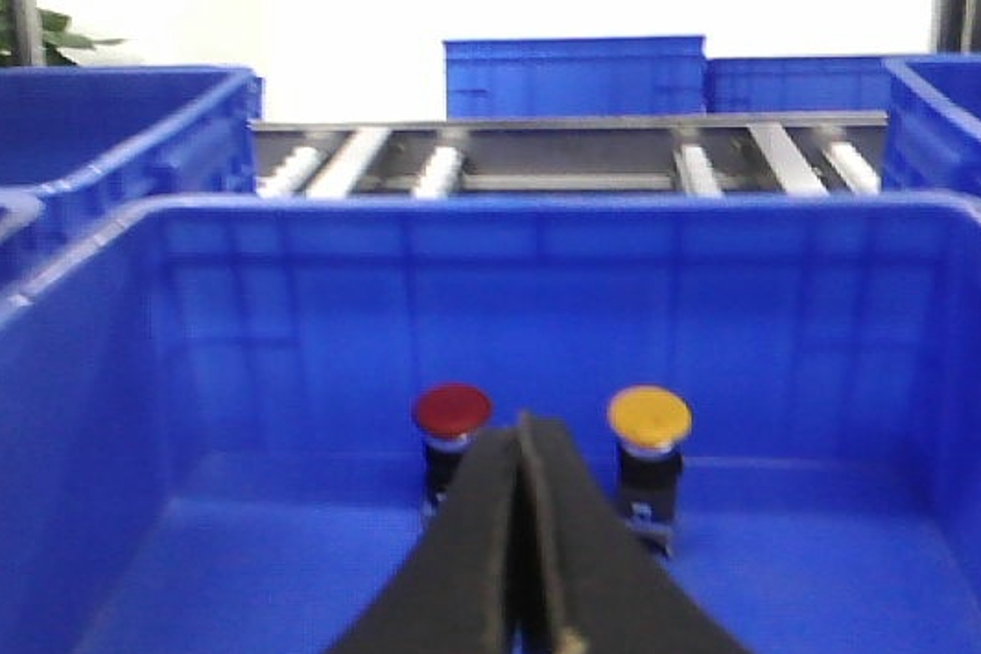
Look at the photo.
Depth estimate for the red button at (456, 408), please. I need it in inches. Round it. The range from the camera to the red button at (456, 408) is 18 in.
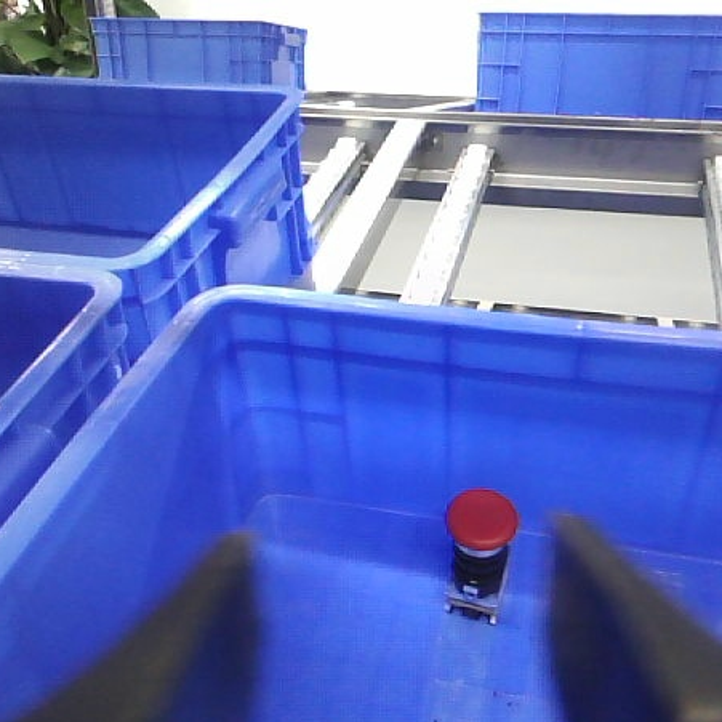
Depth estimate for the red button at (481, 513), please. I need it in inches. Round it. The range from the camera to the red button at (481, 513) is 17 in.
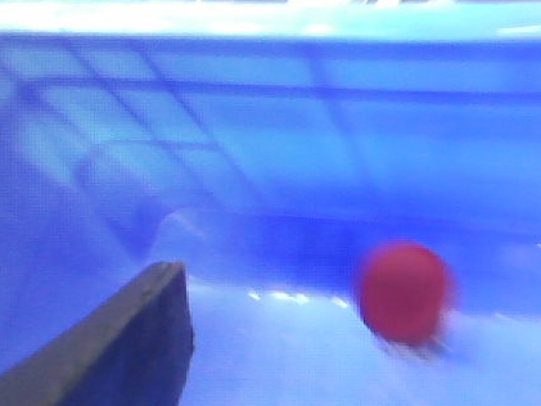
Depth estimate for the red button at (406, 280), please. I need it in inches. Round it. The range from the camera to the red button at (406, 280) is 10 in.
